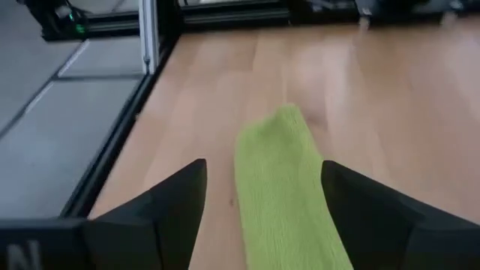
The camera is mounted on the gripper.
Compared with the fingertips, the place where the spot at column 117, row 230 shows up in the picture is lower.
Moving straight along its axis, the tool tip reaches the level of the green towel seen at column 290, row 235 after 2.6 in.
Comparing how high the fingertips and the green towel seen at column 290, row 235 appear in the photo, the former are higher.
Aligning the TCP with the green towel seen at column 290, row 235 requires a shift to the right.
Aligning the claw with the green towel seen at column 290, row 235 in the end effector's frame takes 1.3 in right and 3.7 in down.
